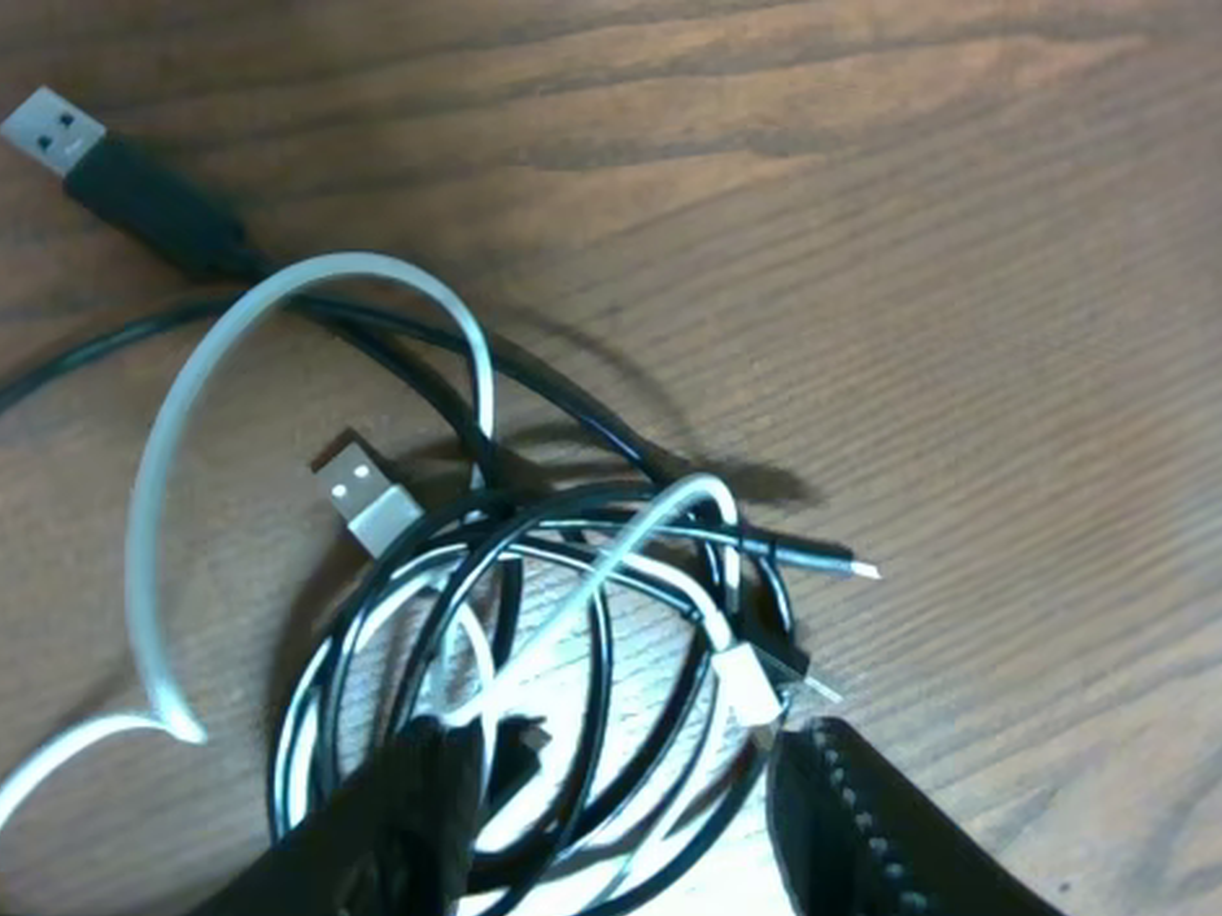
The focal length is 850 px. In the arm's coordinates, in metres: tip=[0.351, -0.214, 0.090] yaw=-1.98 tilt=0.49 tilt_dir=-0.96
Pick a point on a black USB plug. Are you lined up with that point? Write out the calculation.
Black USB plug: pixel (123, 185)
Going straight down, the gripper lands at: (509, 605)
Error right in the image: about -0.073 m
Error up in the image: about 0.083 m
Image right, in the arm's axes = (cos(yaw), sin(yaw)) = (cos(-1.98), sin(-1.98)) = (-0.398, -0.917)
Image up, in the arm's axes = (-sin(yaw), cos(yaw)) = (0.917, -0.398)
Move = error right * image right + error up * image up = -0.073 * (-0.398, -0.917) + 0.083 * (0.917, -0.398) = (0.105, 0.034) m
New position = tip + move = (0.351, -0.214) + (0.105, 0.034) = (0.456, -0.180) m
Length of the move = sqrt(0.105^2 + 0.034^2) = 0.110 m
Lined up (within 0.02 m)? 0.110 >= 0.02, so no
